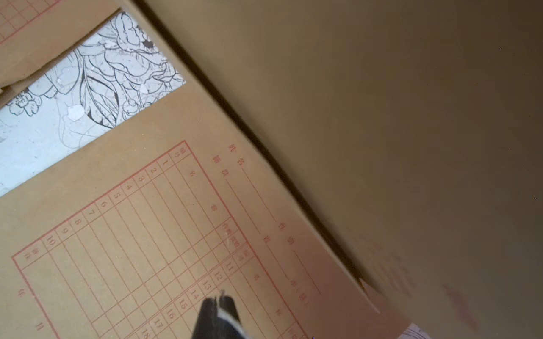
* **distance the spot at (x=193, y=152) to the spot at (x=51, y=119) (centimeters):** 10.6
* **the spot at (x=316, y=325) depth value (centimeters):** 22.7
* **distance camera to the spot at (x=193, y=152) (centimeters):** 21.1
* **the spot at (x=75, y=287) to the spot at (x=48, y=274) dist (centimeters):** 2.0
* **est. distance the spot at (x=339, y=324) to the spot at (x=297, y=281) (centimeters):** 4.3
